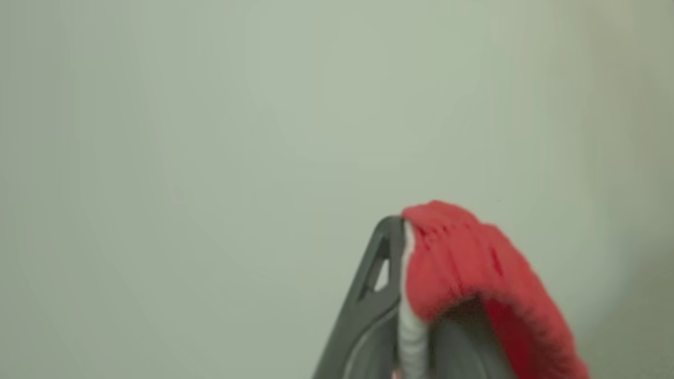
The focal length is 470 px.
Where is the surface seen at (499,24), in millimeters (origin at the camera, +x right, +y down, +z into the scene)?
(347, -356, 960)

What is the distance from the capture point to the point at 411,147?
0.850 m

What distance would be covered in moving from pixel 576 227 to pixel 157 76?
853 mm

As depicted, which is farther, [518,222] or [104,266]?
[518,222]

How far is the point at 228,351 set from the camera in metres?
0.694

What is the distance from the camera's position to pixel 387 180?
826mm

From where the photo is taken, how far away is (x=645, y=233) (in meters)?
1.019

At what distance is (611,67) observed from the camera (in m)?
1.070

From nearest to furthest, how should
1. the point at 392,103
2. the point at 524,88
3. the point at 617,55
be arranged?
the point at 392,103
the point at 524,88
the point at 617,55

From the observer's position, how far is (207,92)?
75.0 centimetres

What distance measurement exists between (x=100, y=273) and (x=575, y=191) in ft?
2.936

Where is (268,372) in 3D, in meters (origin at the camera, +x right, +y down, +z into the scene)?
(-0.100, 0.272, 0.706)

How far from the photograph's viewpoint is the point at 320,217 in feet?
2.547

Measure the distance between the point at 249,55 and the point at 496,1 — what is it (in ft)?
1.806

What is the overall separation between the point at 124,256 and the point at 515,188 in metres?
0.698

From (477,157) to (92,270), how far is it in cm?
66.2

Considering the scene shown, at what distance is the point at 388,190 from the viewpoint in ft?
2.699

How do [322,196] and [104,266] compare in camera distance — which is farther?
[322,196]

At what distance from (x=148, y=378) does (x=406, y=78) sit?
63.4cm

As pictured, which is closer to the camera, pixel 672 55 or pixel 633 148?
pixel 633 148

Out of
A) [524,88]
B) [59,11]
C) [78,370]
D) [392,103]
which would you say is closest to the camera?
[78,370]

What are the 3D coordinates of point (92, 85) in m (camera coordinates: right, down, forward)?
(-0.335, -0.143, 0.702)

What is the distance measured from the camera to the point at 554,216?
93.4cm
